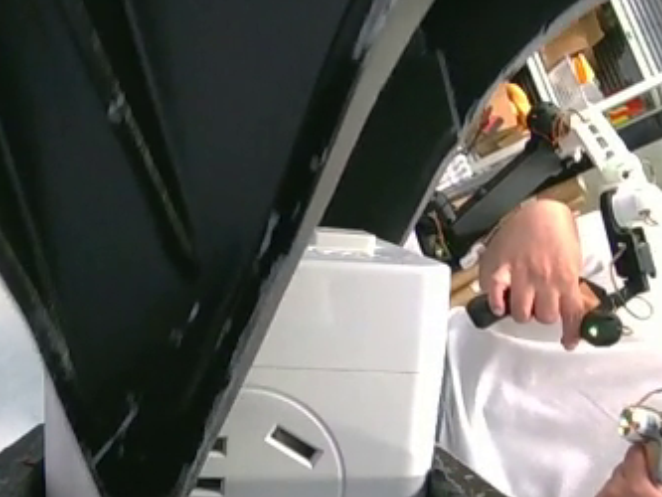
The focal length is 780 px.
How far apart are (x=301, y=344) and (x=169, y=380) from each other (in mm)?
23

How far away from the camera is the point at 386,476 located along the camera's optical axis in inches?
4.52

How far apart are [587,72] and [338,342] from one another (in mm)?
3771

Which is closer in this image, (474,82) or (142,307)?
(142,307)

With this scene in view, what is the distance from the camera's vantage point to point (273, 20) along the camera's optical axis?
8.4cm

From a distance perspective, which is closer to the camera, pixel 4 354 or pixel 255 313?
pixel 255 313

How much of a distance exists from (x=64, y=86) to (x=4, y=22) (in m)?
0.010

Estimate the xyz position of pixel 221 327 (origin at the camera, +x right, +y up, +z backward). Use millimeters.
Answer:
(-13, -9, -91)

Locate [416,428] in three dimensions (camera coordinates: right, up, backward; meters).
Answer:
(0.013, -0.027, -0.115)

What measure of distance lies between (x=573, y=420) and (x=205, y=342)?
3.571 ft

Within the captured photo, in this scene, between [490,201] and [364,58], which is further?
[490,201]

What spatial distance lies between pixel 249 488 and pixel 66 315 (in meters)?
0.038

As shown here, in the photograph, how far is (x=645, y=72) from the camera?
351.6 cm

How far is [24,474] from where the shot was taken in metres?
0.106

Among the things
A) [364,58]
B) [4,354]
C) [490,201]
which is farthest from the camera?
[490,201]

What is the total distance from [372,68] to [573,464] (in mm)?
1098

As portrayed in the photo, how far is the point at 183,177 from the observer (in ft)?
0.294

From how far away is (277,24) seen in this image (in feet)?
0.276

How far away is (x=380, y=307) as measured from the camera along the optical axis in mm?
113

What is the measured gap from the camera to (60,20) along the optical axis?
3.45 inches

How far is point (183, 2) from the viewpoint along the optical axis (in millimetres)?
86

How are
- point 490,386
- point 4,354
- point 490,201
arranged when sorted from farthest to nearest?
1. point 490,386
2. point 490,201
3. point 4,354

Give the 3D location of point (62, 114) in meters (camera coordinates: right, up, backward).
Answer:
(-0.031, 0.016, -0.090)
